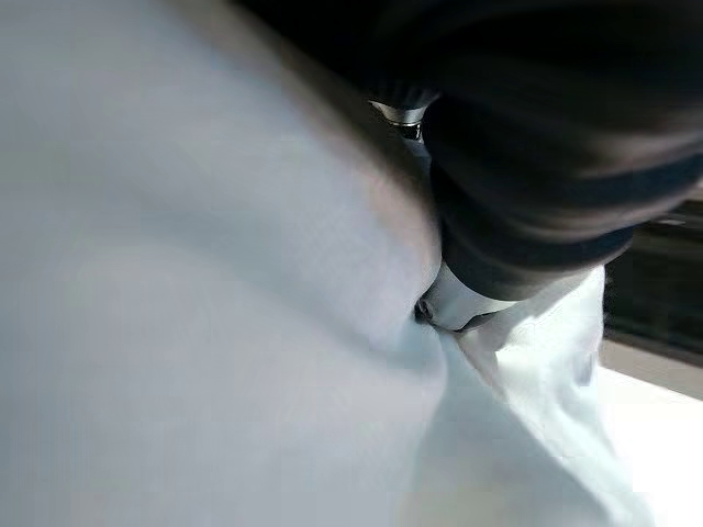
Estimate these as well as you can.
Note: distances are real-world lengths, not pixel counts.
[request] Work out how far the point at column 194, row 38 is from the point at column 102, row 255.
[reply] 0.044 m
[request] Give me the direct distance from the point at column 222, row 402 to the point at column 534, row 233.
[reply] 0.079 m
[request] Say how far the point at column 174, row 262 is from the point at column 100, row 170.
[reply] 0.020 m
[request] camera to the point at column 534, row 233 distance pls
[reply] 0.079 m
